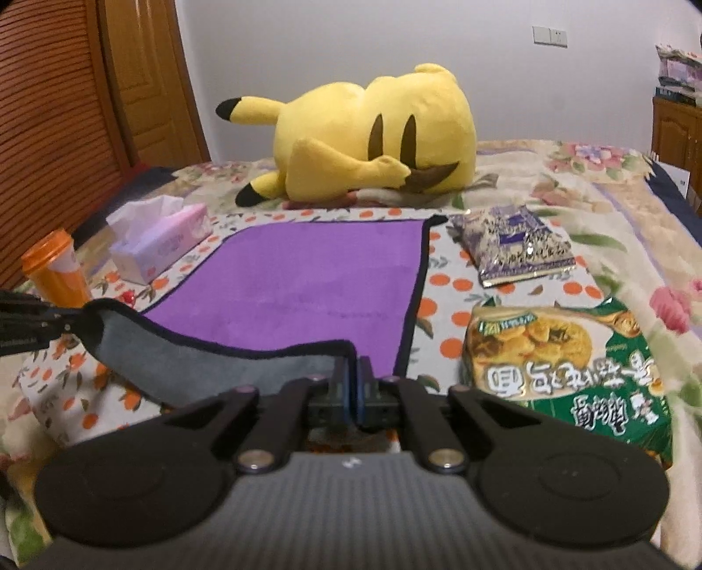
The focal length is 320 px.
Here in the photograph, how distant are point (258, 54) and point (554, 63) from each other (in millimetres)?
1516

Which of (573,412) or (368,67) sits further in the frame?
(368,67)

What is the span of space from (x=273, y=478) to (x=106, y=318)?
265 millimetres

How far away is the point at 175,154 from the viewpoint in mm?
1566

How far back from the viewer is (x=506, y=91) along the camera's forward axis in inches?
47.09

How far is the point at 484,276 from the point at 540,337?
0.122 meters

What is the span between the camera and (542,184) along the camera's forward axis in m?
0.534

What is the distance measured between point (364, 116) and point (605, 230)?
436mm

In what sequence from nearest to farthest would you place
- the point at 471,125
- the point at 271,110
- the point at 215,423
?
the point at 215,423, the point at 471,125, the point at 271,110

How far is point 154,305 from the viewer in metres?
0.343

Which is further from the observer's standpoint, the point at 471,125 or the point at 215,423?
the point at 471,125

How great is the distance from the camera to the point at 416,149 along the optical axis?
0.484 meters

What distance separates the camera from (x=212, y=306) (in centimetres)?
32.3

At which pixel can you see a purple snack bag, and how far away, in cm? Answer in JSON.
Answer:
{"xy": [513, 245], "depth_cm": 30.5}

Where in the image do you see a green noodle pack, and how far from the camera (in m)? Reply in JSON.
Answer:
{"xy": [565, 359], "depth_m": 0.165}

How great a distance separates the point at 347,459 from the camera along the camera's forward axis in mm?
57

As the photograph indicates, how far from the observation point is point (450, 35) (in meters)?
1.111

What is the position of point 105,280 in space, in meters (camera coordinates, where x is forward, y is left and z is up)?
(0.437, 0.419, 0.011)

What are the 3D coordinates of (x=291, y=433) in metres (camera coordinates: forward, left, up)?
(0.067, 0.013, -0.033)
